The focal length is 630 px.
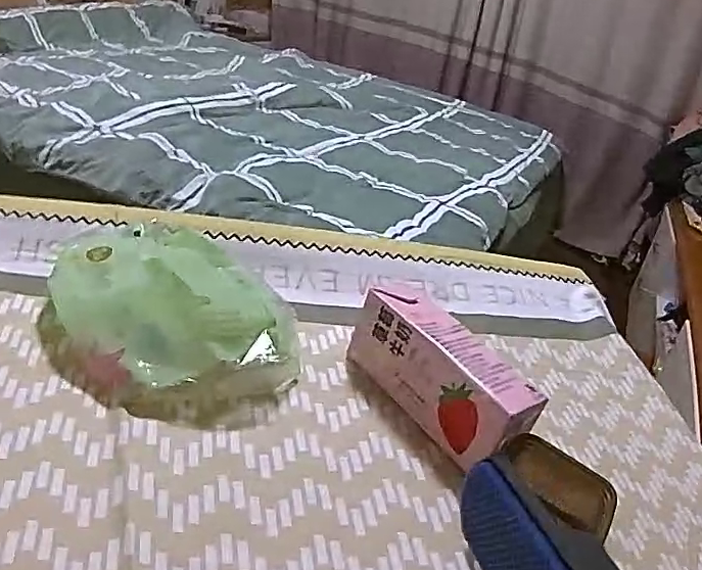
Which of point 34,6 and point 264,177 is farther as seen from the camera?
point 34,6

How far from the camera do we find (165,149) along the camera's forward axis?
1108mm

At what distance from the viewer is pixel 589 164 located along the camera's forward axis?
2.95 metres

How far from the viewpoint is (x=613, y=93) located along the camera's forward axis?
2833 millimetres

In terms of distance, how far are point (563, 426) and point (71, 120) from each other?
111.3 centimetres

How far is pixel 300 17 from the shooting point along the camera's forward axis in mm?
3369

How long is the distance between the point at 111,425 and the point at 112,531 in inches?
2.63

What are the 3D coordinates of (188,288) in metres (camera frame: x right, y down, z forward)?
(-0.088, 0.002, 0.334)

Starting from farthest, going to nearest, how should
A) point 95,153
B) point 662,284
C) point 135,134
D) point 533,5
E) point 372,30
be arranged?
point 372,30
point 533,5
point 662,284
point 135,134
point 95,153

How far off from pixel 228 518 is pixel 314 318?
189 mm

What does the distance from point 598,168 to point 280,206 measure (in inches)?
94.63

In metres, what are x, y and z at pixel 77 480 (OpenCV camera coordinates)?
(-0.120, 0.090, 0.254)

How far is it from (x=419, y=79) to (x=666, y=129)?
1325 millimetres

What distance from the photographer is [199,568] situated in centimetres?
23.7

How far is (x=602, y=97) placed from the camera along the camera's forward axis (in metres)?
2.87

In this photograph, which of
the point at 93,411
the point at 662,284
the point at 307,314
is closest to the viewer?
the point at 93,411

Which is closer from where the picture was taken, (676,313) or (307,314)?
(307,314)

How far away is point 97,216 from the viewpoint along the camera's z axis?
1.402 feet

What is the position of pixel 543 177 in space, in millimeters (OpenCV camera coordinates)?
(598, -322, 1849)

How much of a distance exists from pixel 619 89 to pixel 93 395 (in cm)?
309.7

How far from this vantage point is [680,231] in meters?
1.79

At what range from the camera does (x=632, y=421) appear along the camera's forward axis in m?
0.44

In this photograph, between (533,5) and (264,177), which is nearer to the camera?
(264,177)
